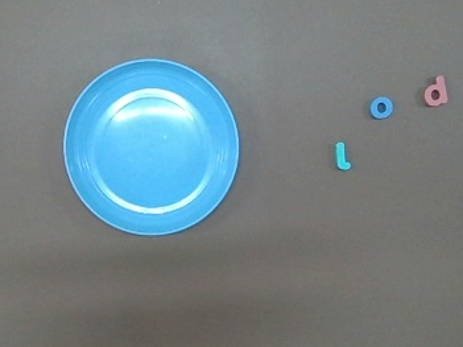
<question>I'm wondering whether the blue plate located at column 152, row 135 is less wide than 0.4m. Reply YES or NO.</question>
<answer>YES</answer>
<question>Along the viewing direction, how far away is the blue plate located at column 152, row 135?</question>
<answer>0.593m</answer>
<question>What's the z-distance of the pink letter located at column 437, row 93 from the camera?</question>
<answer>0.584m</answer>
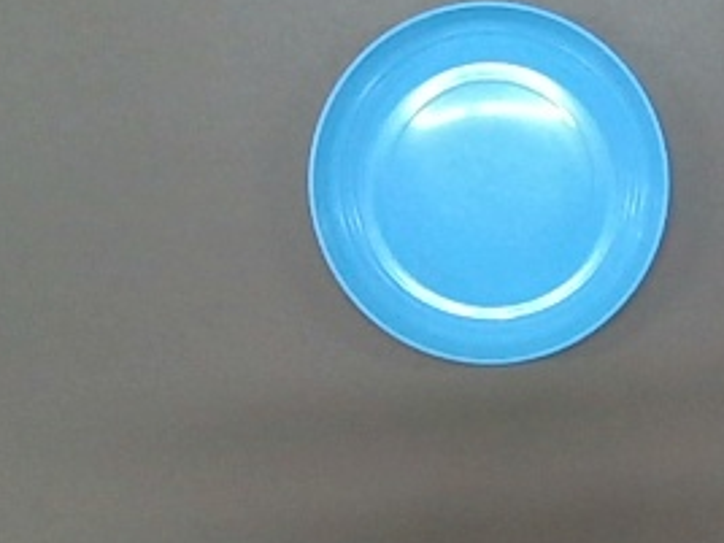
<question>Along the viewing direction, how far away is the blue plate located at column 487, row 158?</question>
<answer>0.591m</answer>
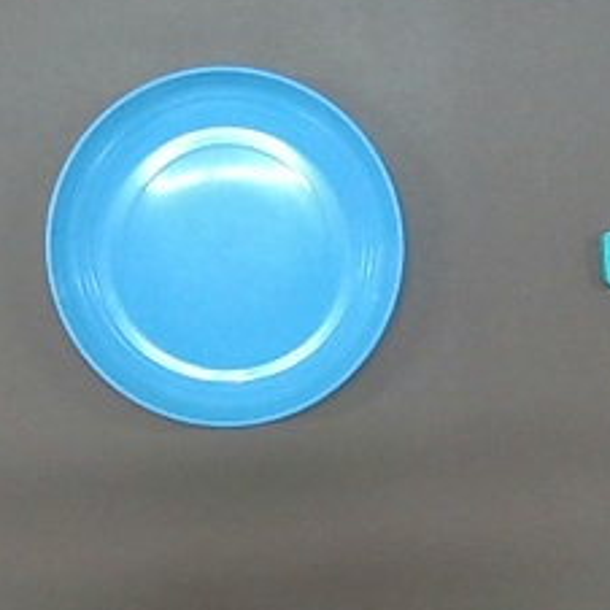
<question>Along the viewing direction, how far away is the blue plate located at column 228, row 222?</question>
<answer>0.595m</answer>
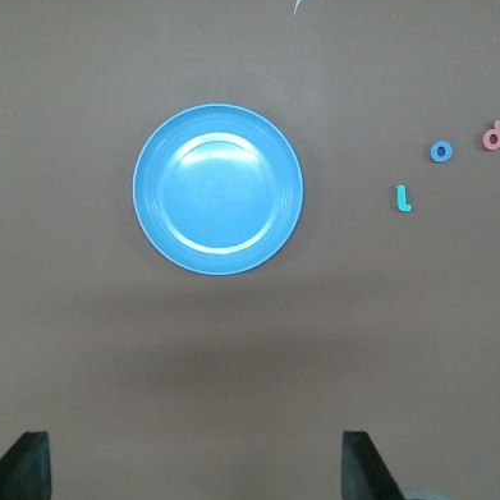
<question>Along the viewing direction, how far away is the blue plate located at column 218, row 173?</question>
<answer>0.591m</answer>
